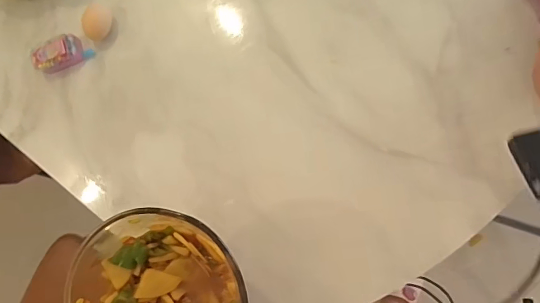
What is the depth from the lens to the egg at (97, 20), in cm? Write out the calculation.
Edges: (96, 3), (97, 42)
True span across the line of sight: about 5.9 cm
Span in pixels = sqrt((97 - 96)^2 + (42 - 3)^2) = 39 px
Focal length: about 410 px
Depth = focal length * true span / span in pixels = 410 * 5.9 / 39 = 62.0 cm
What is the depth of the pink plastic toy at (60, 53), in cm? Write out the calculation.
Edges: (32, 63), (82, 45)
True span across the line of sight: about 8.3 cm
Span in pixels = sqrt((82 - 32)^2 + (63 - 45)^2) = 53 px
Depth = focal length * true span / span in pixels = 410 * 8.3 / 53 = 64.2 cm
